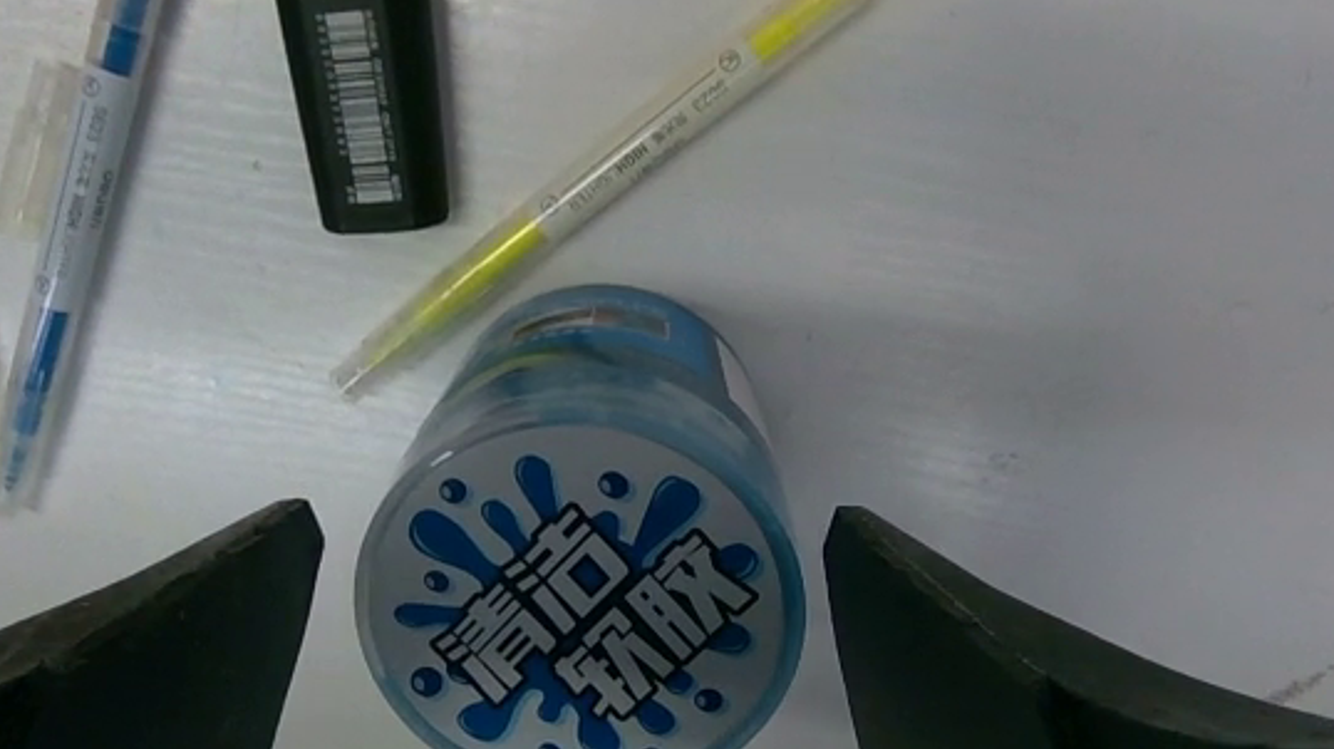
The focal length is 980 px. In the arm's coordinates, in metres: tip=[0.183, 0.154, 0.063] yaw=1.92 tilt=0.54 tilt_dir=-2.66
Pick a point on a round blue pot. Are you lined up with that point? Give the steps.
Round blue pot: pixel (578, 623)
Where the gripper would land: (566, 529)
Error right in the picture ≈ 0.004 m
Error up in the picture ≈ -0.007 m
Picture right, in the arm's axes = (cos(yaw), sin(yaw)) = (cos(1.92), sin(1.92)) = (-0.342, 0.940)
Picture up, in the arm's axes = (-sin(yaw), cos(yaw)) = (-0.940, -0.342)
Move = error right × picture right + error up × picture up = 0.004 × (-0.342, 0.940) + (-0.007) × (-0.940, -0.342) = (0.005, 0.006) m
Goal = tip + move = (0.183, 0.154) + (0.005, 0.006) = (0.188, 0.160) m
Length of the move = √(0.005² + 0.006²) = 0.008 m
Lined up (within 0.02 m)? 0.008 < 0.02, so yes
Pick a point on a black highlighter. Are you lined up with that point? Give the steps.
Black highlighter: pixel (348, 16)
Where the gripper would land: (566, 529)
Error right in the picture ≈ -0.040 m
Error up in the picture ≈ 0.075 m
Picture right, in the arm's axes = (cos(yaw), sin(yaw)) = (cos(1.92), sin(1.92)) = (-0.342, 0.940)
Picture up, in the arm's axes = (-sin(yaw), cos(yaw)) = (-0.940, -0.342)
Move = error right × picture right + error up × picture up = -0.040 × (-0.342, 0.940) + 0.075 × (-0.940, -0.342) = (-0.057, -0.063) m
Goal = tip + move = (0.183, 0.154) + (-0.057, -0.063) = (0.126, 0.091) m
Length of the move = √((-0.057)² + (-0.063)²) = 0.085 m
Lined up (within 0.02 m)? 0.085 ≥ 0.02, so no
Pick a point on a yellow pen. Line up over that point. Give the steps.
Yellow pen: pixel (673, 115)
Where the gripper would land: (566, 529)
Error right in the picture ≈ 0.015 m
Error up in the picture ≈ 0.058 m
Picture right, in the arm's axes = (cos(yaw), sin(yaw)) = (cos(1.92), sin(1.92)) = (-0.342, 0.940)
Picture up, in the arm's axes = (-sin(yaw), cos(yaw)) = (-0.940, -0.342)
Move = error right × picture right + error up × picture up = 0.015 × (-0.342, 0.940) + 0.058 × (-0.940, -0.342) = (-0.060, -0.006) m
Goal = tip + move = (0.183, 0.154) + (-0.060, -0.006) = (0.123, 0.148) m
Length of the move = √((-0.060)² + (-0.006)²) = 0.060 m
Lined up before the move (within 0.02 m)? 0.060 ≥ 0.02, so no
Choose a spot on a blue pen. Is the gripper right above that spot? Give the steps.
Blue pen: pixel (80, 189)
Where the gripper would land: (566, 529)
Error right in the picture ≈ -0.099 m
Error up in the picture ≈ 0.046 m
Picture right, in the arm's axes = (cos(yaw), sin(yaw)) = (cos(1.92), sin(1.92)) = (-0.342, 0.940)
Picture up, in the arm's axes = (-sin(yaw), cos(yaw)) = (-0.940, -0.342)
Move = error right × picture right + error up × picture up = -0.099 × (-0.342, 0.940) + 0.046 × (-0.940, -0.342) = (-0.009, -0.109) m
Goal = tip + move = (0.183, 0.154) + (-0.009, -0.109) = (0.174, 0.045) m
Length of the move = √((-0.009)² + (-0.109)²) = 0.109 m
Lined up (within 0.02 m)? 0.109 ≥ 0.02, so no
